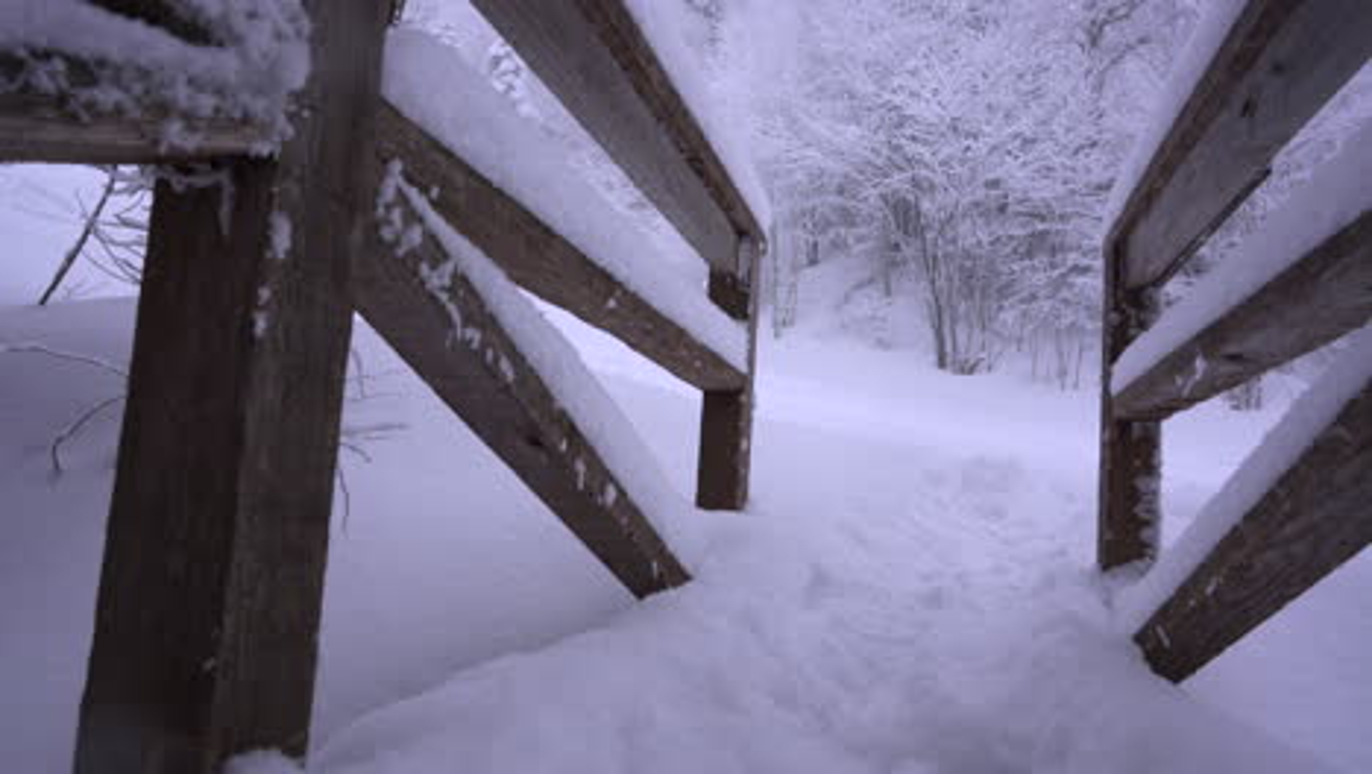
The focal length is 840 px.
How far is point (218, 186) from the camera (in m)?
0.781
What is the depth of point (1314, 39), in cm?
122.6
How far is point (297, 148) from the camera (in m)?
0.802
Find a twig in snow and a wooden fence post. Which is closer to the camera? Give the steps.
Twig in snow: pixel (80, 238), depth ≈ 242.3 cm
Wooden fence post: pixel (1124, 435), depth ≈ 219.1 cm
Compare the depths: 219.1 < 242.3
Closer: wooden fence post
